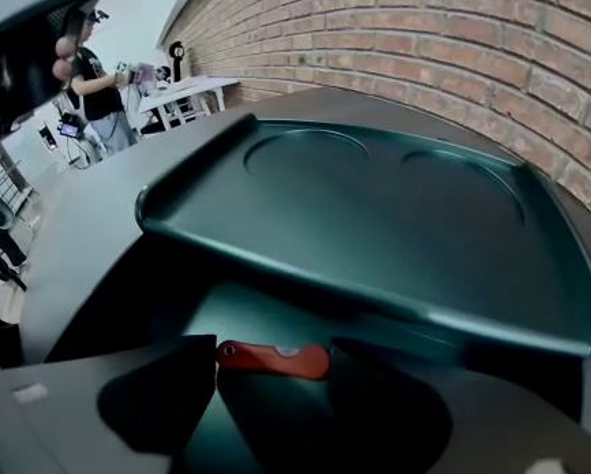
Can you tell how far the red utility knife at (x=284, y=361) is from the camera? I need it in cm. 9.6 centimeters
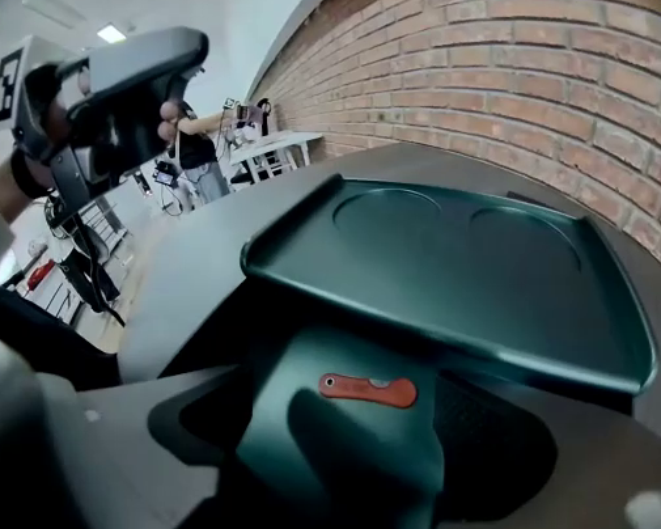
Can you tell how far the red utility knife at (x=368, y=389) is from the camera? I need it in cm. 10.8 centimeters
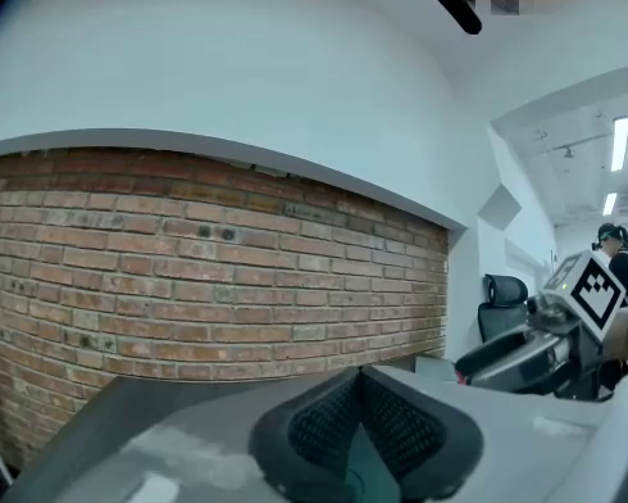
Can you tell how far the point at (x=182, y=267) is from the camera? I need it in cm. 51.5 centimeters
